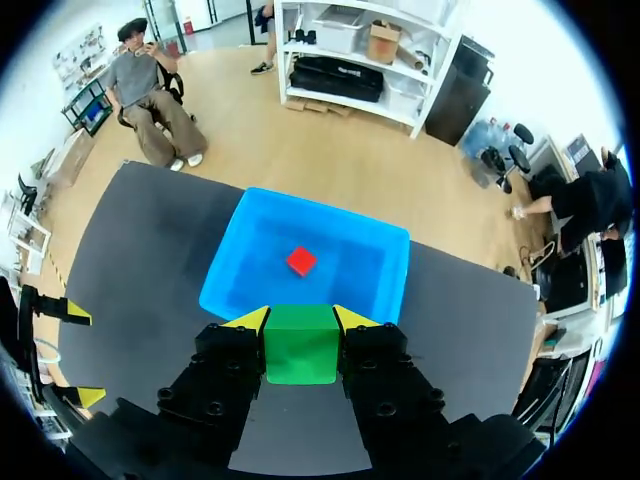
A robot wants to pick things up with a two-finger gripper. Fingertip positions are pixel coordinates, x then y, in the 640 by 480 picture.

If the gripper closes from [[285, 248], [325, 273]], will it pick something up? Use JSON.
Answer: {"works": true}

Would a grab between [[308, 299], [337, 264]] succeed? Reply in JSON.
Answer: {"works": false, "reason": "misses"}

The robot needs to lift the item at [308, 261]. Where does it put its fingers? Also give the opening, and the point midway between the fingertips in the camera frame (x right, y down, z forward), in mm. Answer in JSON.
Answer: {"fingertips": [[288, 253], [315, 276]], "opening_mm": 52, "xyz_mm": [-10, 45, 298]}

